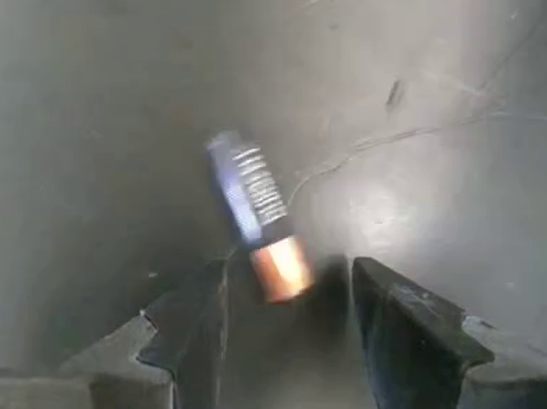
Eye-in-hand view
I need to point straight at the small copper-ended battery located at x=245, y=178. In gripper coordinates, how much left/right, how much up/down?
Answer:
Left: 0.4 in, then up: 0.9 in.
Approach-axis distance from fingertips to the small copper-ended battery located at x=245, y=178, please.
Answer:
0.4 in.
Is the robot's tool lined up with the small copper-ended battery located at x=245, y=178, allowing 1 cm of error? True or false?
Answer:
False.
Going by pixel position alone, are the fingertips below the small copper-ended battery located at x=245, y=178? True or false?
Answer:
True.
